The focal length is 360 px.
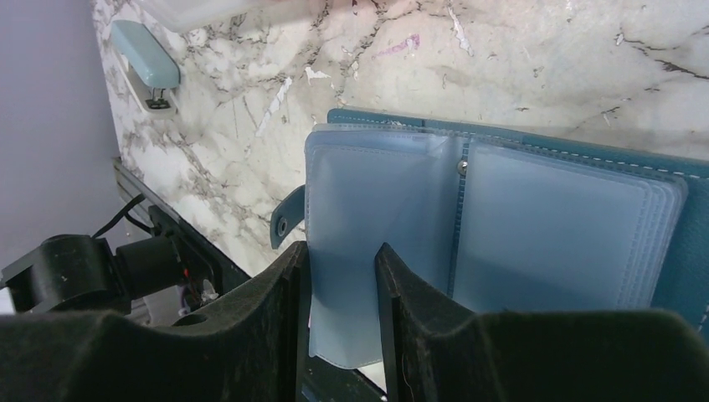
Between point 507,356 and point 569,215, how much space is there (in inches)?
3.52

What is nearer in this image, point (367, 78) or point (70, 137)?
point (367, 78)

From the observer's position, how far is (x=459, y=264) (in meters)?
0.139

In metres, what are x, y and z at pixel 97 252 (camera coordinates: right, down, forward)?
(-0.257, 0.052, 0.361)

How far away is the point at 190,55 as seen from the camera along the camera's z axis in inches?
11.76

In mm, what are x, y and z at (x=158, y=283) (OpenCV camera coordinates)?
(-217, 91, 400)

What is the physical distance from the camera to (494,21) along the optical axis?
0.122m

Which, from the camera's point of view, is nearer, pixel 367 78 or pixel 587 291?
pixel 587 291

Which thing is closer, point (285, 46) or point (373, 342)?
point (373, 342)

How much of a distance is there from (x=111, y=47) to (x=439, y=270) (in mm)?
520

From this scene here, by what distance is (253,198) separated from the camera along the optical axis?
0.280 m

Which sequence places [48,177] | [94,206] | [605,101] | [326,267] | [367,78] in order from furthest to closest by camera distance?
[94,206], [48,177], [367,78], [326,267], [605,101]

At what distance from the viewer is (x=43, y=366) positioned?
0.101ft

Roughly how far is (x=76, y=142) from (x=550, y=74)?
671 mm

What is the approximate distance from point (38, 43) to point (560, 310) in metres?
0.678

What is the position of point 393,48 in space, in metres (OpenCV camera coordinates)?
(0.017, -0.065, 0.154)

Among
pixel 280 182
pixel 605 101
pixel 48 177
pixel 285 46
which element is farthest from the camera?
pixel 48 177

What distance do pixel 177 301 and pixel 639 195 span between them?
54.8cm

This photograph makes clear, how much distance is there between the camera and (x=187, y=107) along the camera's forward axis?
329mm

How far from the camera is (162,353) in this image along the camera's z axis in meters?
0.042

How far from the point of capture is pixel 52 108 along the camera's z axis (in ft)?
1.736

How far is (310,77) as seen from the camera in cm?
19.7

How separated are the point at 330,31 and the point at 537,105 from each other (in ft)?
0.352
